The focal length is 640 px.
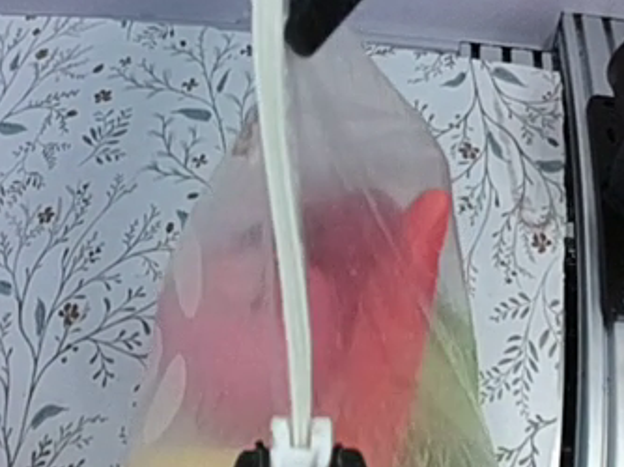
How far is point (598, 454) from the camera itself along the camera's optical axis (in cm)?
34.0

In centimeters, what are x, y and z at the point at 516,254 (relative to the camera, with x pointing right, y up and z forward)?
(13.8, -1.6, 41.8)

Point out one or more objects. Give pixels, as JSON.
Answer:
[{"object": "zipper", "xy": [288, 273]}]

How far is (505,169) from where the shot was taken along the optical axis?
1.501 ft

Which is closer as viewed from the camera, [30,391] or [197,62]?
[30,391]

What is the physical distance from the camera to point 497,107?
492 mm

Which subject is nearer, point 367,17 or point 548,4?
point 548,4

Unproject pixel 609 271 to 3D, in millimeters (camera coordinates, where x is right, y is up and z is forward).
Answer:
(197, -29, 393)

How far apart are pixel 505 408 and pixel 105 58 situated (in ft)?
1.466

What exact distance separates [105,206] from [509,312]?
296 millimetres

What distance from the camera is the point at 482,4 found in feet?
1.844

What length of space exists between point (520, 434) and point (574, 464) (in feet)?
0.169

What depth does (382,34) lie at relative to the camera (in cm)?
61.3

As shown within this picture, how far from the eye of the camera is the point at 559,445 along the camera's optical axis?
348 millimetres

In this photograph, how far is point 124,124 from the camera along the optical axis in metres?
0.505

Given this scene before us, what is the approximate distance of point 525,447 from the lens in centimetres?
34.9

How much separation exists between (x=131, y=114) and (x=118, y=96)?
0.094 ft

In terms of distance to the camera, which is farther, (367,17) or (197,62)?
(367,17)
